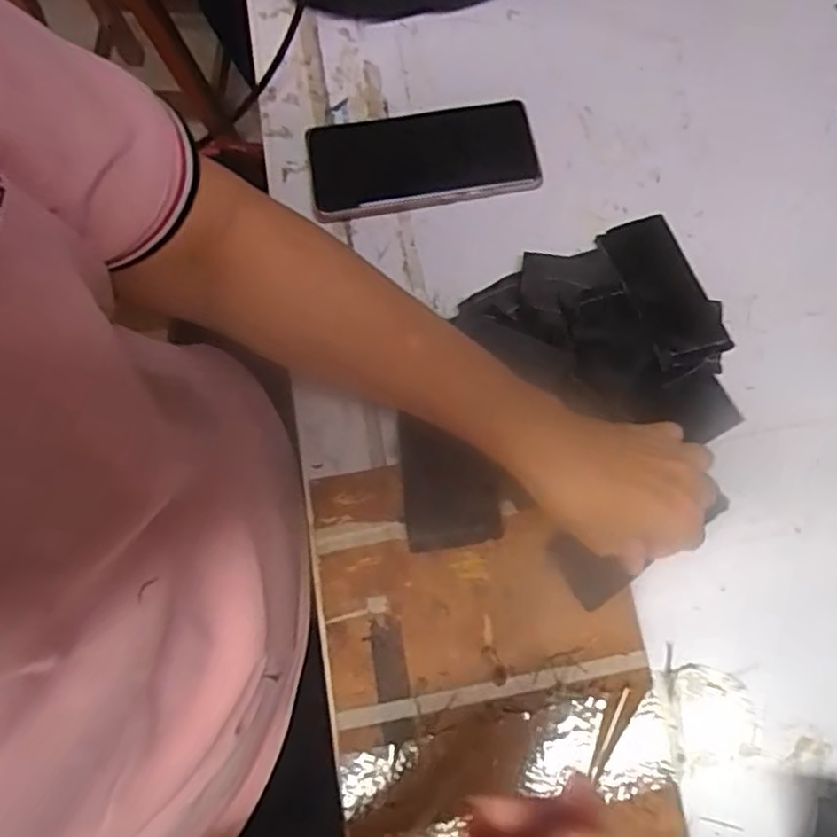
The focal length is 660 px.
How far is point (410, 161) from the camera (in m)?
0.468
